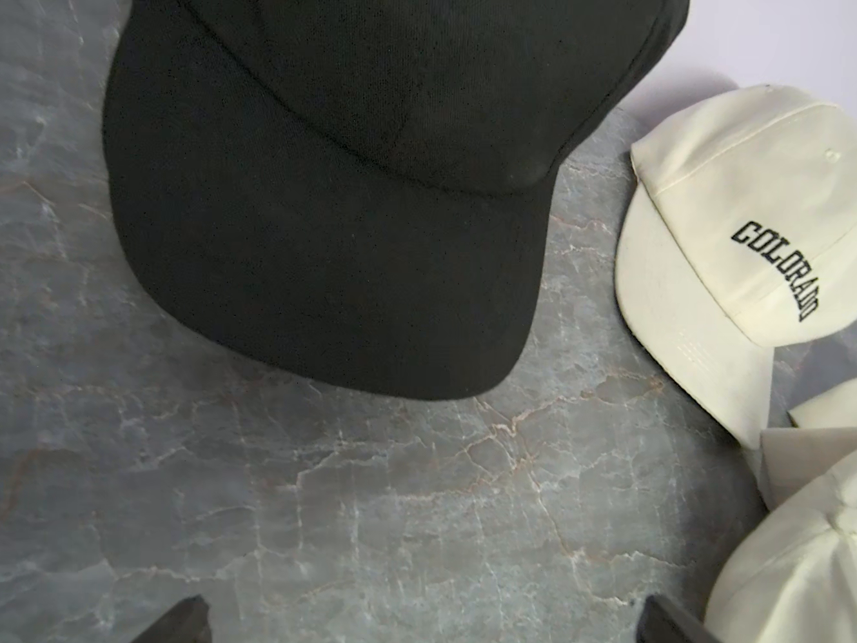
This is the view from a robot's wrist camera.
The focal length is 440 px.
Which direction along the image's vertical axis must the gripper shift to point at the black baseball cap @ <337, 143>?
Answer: The answer is up.
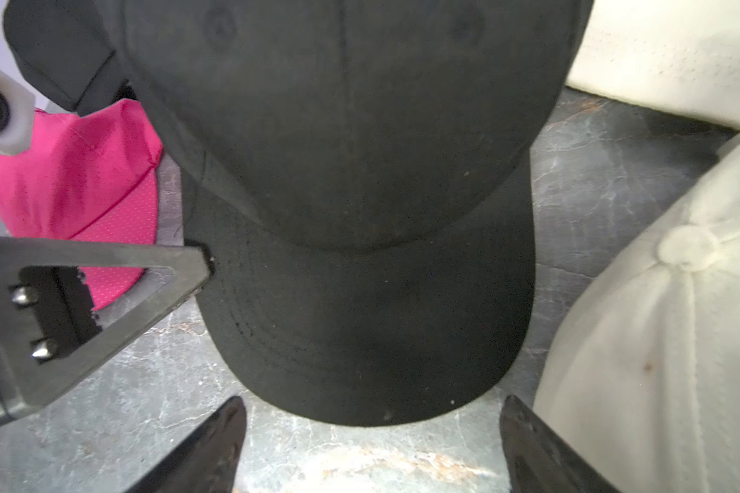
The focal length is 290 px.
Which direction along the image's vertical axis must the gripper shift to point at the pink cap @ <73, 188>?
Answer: The answer is up.
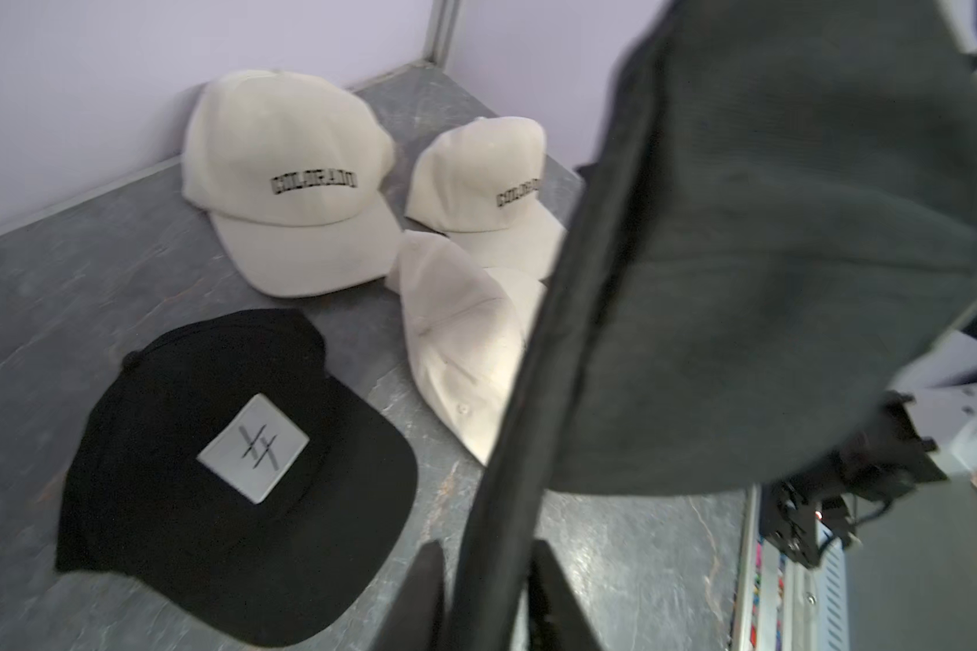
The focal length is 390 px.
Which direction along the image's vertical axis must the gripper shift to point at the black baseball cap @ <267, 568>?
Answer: The answer is down.
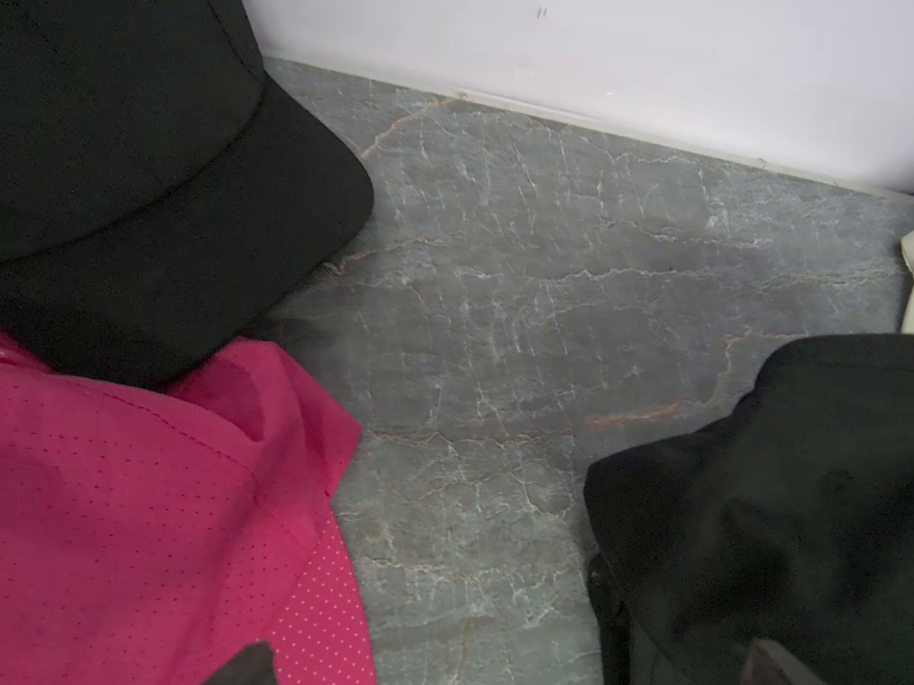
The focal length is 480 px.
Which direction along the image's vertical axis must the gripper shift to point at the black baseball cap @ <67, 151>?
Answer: The answer is up.
